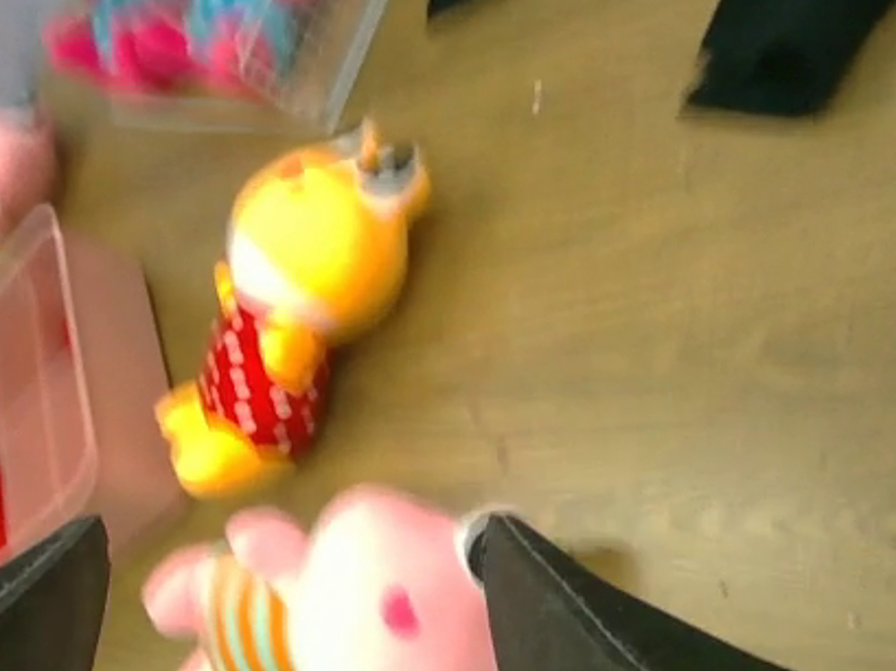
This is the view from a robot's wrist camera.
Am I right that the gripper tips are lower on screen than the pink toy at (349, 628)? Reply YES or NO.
NO
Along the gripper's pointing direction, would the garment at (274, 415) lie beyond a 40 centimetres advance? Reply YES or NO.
NO
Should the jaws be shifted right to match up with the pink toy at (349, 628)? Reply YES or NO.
YES
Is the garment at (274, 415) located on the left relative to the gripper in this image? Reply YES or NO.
YES
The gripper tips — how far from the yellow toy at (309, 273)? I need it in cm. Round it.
28 centimetres
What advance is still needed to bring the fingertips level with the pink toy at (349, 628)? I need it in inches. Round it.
3 inches
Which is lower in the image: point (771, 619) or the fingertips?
point (771, 619)
